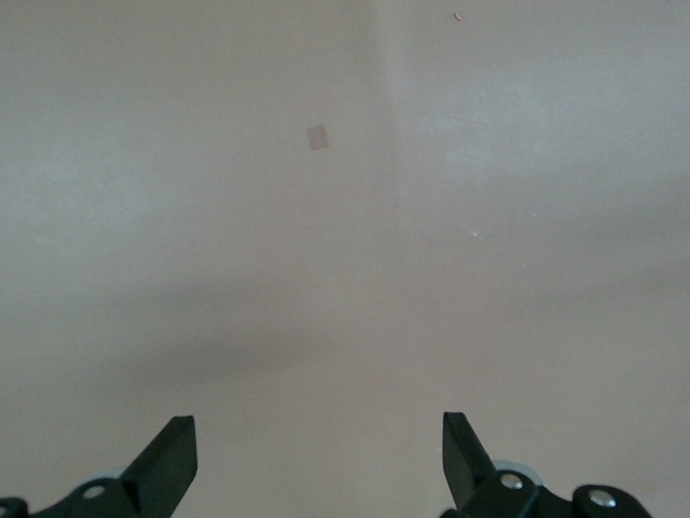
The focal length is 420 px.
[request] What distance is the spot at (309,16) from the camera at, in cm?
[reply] 51.7 centimeters.
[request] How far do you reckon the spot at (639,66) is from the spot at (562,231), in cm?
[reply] 22.7 centimeters.
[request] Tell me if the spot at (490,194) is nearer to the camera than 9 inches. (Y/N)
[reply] N.
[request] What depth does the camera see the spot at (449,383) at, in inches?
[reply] 23.6 inches.
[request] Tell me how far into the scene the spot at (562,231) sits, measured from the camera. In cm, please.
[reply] 56.5 centimeters.
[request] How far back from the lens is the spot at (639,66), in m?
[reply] 0.531 meters.
